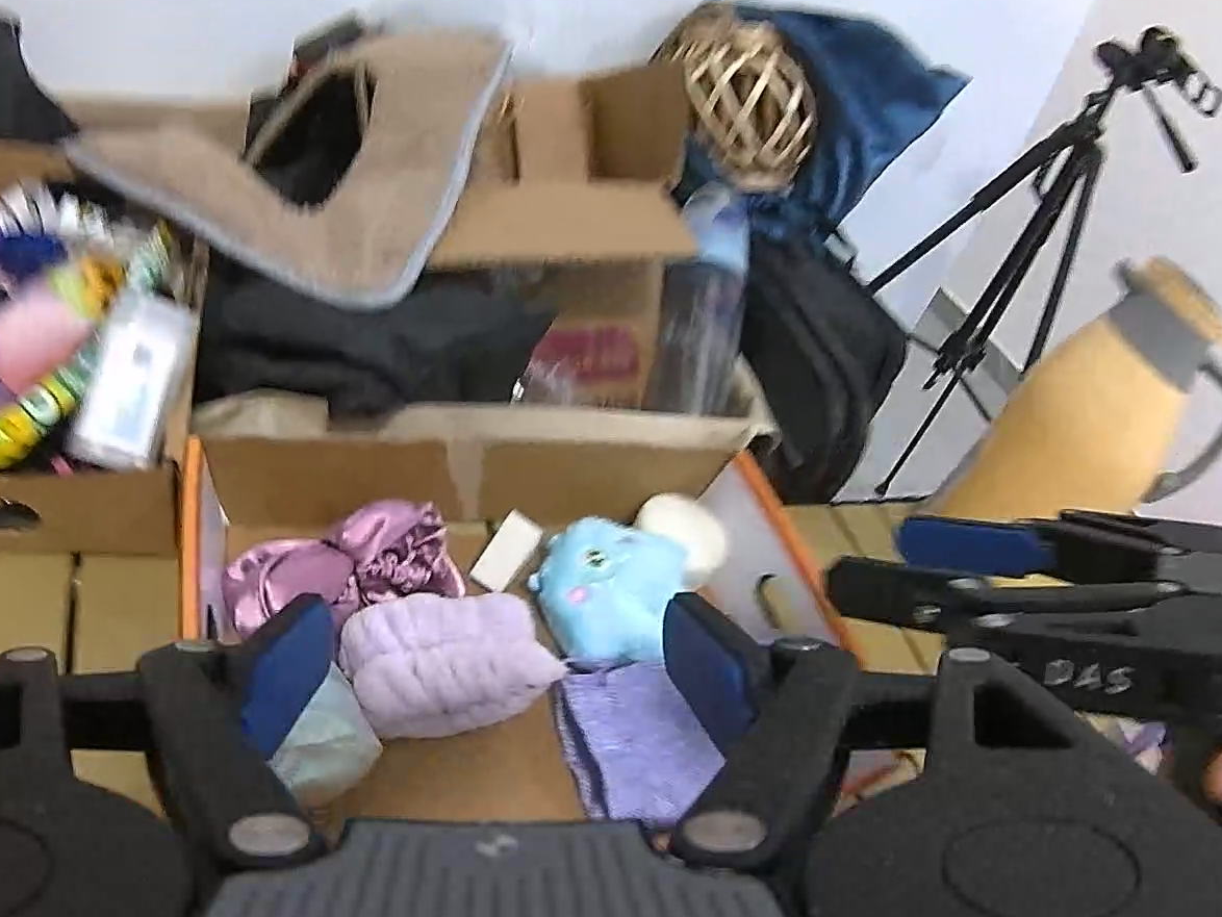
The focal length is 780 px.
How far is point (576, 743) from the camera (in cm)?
34.9
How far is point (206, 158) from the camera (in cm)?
49.1
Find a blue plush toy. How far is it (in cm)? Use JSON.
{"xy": [609, 580], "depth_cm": 39.9}
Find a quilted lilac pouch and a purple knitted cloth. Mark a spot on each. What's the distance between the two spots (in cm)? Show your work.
Quilted lilac pouch: pixel (430, 664), depth ≈ 32.9 cm
Purple knitted cloth: pixel (638, 754), depth ≈ 33.7 cm
Difference across the image ≈ 10.7 cm
Depth difference = 33.7 − 32.9 = 0.8 cm
Total distance = √(difference across the image² + depth difference²) = √(10.7² + 0.8²) = 10.7 cm
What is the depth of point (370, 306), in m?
0.45
